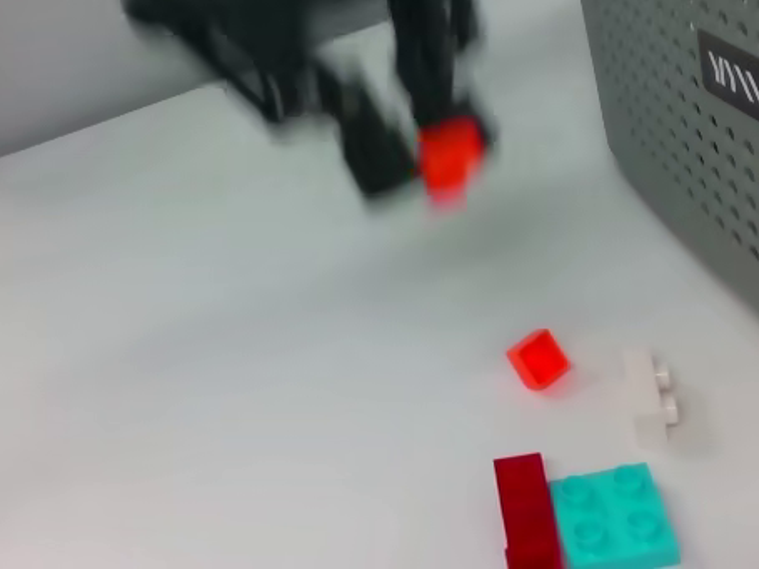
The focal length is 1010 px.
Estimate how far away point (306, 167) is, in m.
0.550
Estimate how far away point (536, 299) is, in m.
0.409
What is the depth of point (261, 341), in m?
0.435
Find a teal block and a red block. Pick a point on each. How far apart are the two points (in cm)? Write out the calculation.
Teal block: pixel (613, 523), depth ≈ 30.2 cm
Red block: pixel (527, 514), depth ≈ 31.1 cm
Gap in the image plane ≈ 2.4 cm
Depth gap = 31.1 − 30.2 = 0.9 cm
Total distance = √(gap in the image plane² + depth gap²) = √(2.4² + 0.9²) = 2.6 cm
